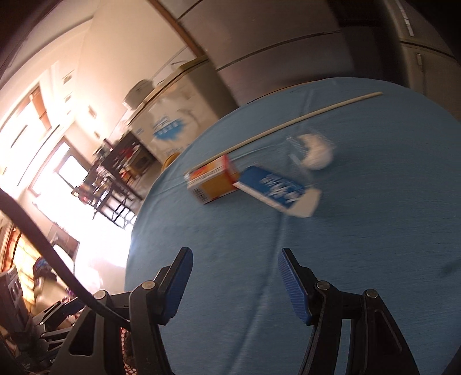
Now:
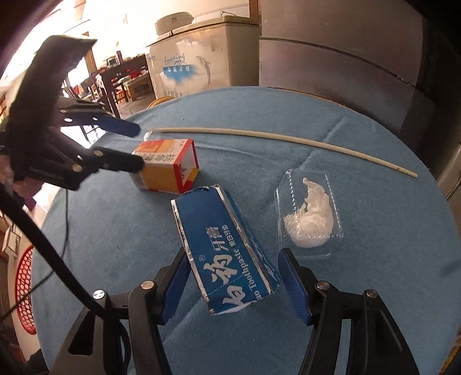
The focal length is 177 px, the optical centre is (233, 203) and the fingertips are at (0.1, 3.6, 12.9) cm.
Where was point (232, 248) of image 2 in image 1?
[279, 180]
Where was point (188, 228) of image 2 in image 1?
[254, 186]
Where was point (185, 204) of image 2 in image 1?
[246, 178]
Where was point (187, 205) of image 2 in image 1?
[247, 178]
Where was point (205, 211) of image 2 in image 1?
[258, 175]
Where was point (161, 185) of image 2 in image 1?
[220, 190]
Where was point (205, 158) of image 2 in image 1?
[238, 165]
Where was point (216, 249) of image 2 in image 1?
[270, 185]
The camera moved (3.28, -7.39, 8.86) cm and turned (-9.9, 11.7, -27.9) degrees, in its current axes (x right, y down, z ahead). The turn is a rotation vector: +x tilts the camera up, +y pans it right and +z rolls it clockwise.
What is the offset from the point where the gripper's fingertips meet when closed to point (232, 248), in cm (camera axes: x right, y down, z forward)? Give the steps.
In image 1: (279, 180)
Lens distortion: small
Corrected for the turn = (279, 180) rotated by (9.9, -11.7, 27.9) degrees = (256, 166)
Parallax in y = 166 − 248 = -82 px
Pixels from centre = 166 − 203 = -37 px
Depth = (focal length × move down − pixels from centre × move ahead) / parallax = (177 × (-7.39) − (-37) × 8.86) / (-82) = (-1308.03 − (-327.82)) / (-82) = -980.21 / (-82) = 12.0 cm
Right of the camera = (x − centre x) × depth / focal length = (232 − 233) × 12.0 / 177 = -0.1 cm
Down from the camera = (y − centre y) × depth / focal length = (248 − 203) × 12.0 / 177 = 3.1 cm
Offset = (right, down, depth) − fingertips = (-0.1, 3.1, 12.0) − (0.1, 3.6, 12.9) = (-0.2, -0.5, -0.9) cm
If I closed now, would that point be between the fingertips? yes
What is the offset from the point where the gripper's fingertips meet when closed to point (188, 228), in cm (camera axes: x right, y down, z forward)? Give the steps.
In image 1: (254, 186)
Lens distortion: small
Corrected for the turn = (254, 186) rotated by (9.9, -11.7, 27.9) degrees = (232, 159)
Parallax in y = 159 − 228 = -69 px
Pixels from centre = 159 − 203 = -44 px
Depth = (focal length × move down − pixels from centre × move ahead) / parallax = (177 × (-7.39) − (-44) × 8.86) / (-69) = (-1308.03 − (-389.84)) / (-69) = -918.19 / (-69) = 13.3 cm
Right of the camera = (x − centre x) × depth / focal length = (188 − 233) × 13.3 / 177 = -3.4 cm
Down from the camera = (y − centre y) × depth / focal length = (228 − 203) × 13.3 / 177 = 1.9 cm
Offset = (right, down, depth) − fingertips = (-3.4, 1.9, 13.3) − (0.1, 3.6, 12.9) = (-3.5, -1.7, 0.4) cm
If I closed now, would that point be between the fingertips? maybe
